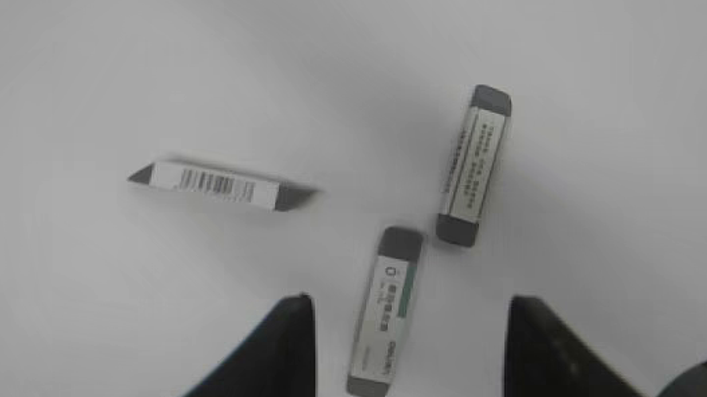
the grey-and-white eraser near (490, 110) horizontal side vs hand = right
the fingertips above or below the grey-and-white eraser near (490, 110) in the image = below
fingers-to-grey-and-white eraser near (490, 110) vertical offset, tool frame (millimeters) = 3 up
